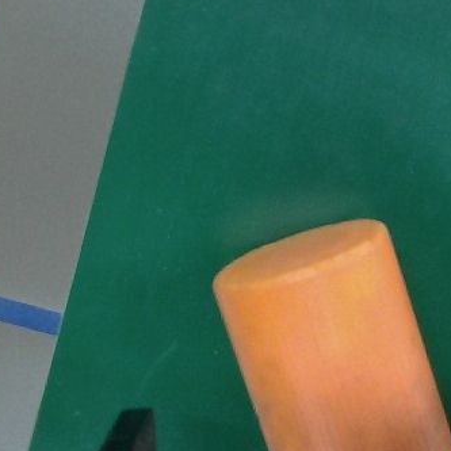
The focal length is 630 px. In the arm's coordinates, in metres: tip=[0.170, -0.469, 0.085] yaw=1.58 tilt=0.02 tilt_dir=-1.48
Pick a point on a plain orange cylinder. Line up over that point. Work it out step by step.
Plain orange cylinder: at (335, 371)
Going straight down, the gripper lands at: (336, 421)
Offset right in the image ~ -0.001 m
Offset up in the image ~ 0.018 m
Image right, in the arm's axes = (cos(yaw), sin(yaw)) = (cos(1.58), sin(1.58)) = (-0.009, 1.000)
Image up, in the arm's axes = (-sin(yaw), cos(yaw)) = (-1.000, -0.009)
Move = offset right * image right + offset up * image up = -0.001 * (-0.009, 1.000) + 0.018 * (-1.000, -0.009) = (-0.018, -0.001) m
Goal = tip + move = (0.170, -0.469) + (-0.018, -0.001) = (0.152, -0.470) m
Distance to move = sqrt((-0.018)**2 + (-0.001)**2) = 0.018 m
Already lined up (within 0.02 m)? 0.018 < 0.02, so yes
